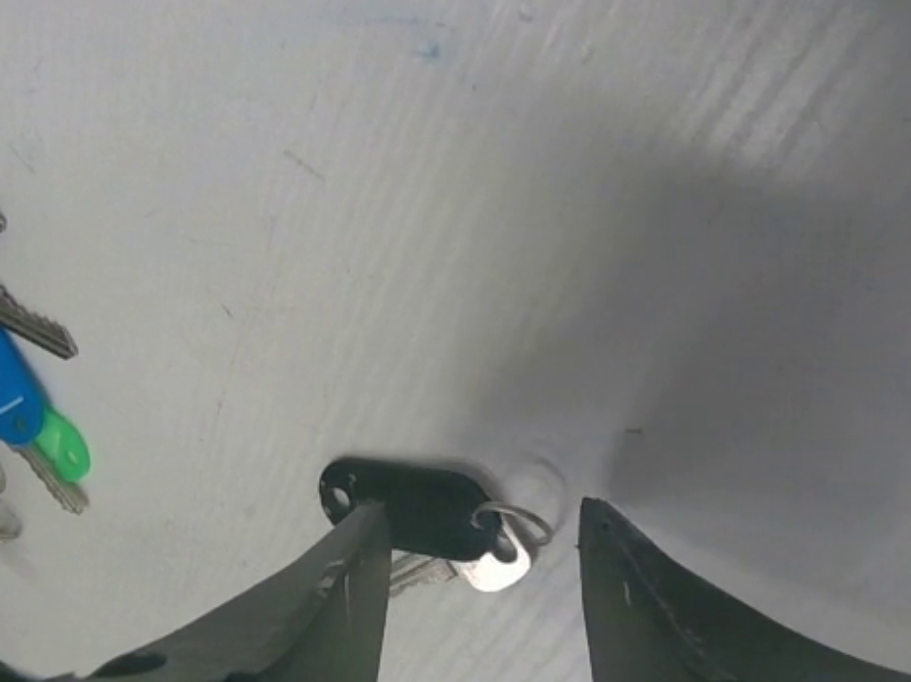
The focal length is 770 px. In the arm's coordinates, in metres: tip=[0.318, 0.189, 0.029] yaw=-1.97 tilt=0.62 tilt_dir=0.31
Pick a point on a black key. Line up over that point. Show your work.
Black key: at (412, 504)
Spot straight below the gripper: (517, 481)
Error right in the image ≈ -0.024 m
Error up in the image ≈ -0.009 m
Image right, in the arm's axes = (cos(yaw), sin(yaw)) = (cos(-1.97), sin(-1.97)) = (-0.389, -0.921)
Image up, in the arm's axes = (-sin(yaw), cos(yaw)) = (0.921, -0.389)
Move = error right × image right + error up × image up = -0.024 × (-0.389, -0.921) + (-0.009) × (0.921, -0.389) = (0.001, 0.026) m
Target = tip + move = (0.318, 0.189) + (0.001, 0.026) = (0.319, 0.215) m
Distance to move = √(0.001² + 0.026²) = 0.026 m
Already lined up (within 0.02 m)? 0.026 ≥ 0.02, so no
